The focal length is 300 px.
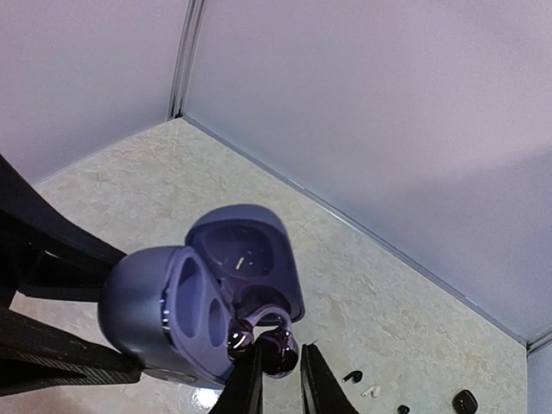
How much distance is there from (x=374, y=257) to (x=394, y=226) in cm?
9.2

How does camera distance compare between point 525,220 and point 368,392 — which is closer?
point 368,392

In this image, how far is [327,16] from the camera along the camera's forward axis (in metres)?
0.466

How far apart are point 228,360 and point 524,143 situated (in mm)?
575

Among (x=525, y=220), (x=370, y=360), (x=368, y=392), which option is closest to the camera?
(x=368, y=392)

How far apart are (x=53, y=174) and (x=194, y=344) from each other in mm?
581

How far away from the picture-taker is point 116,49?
18.77 inches

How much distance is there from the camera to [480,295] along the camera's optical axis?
0.571m

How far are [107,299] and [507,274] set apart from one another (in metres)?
0.735

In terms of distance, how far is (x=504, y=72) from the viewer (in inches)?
14.12

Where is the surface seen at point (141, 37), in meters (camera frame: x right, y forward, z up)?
(-0.290, 0.511, 0.358)

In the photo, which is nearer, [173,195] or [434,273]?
[173,195]

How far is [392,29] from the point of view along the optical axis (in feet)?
1.391

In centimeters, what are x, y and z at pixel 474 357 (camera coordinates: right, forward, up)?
(40.5, 45.4, -31.1)

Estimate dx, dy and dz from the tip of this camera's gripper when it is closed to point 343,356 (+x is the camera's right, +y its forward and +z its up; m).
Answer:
(0.099, 0.305, -0.176)

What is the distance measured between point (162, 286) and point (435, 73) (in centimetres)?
53.2

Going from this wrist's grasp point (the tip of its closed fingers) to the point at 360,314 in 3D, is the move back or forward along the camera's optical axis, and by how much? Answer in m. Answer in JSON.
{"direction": "forward", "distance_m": 0.371}

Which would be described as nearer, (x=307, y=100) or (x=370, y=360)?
(x=370, y=360)

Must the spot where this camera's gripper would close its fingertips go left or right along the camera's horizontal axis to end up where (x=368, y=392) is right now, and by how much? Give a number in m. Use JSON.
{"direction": "right", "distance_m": 0.133}

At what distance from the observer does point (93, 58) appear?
439mm

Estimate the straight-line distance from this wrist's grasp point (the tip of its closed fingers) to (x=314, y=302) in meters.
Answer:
0.381

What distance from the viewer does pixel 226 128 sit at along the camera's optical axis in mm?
711

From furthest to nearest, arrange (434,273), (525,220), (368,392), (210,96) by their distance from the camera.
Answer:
(210,96)
(434,273)
(525,220)
(368,392)

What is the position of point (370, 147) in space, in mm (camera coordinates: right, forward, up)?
(185, 557, 115)

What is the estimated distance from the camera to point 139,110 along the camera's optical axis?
644 millimetres

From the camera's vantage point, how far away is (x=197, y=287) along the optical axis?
0.076 m

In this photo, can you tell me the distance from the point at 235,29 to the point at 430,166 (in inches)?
19.75
